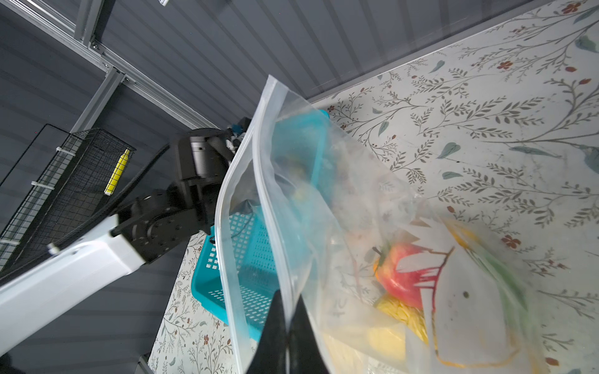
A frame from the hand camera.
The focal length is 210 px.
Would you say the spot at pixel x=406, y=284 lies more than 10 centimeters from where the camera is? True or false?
True.
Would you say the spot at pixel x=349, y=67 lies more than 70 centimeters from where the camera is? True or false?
False.
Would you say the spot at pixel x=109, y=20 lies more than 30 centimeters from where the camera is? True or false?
True.
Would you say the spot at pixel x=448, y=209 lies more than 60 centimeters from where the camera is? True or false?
False.
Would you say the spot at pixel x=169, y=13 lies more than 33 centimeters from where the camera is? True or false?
True.
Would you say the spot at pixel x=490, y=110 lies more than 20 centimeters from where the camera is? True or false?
True.
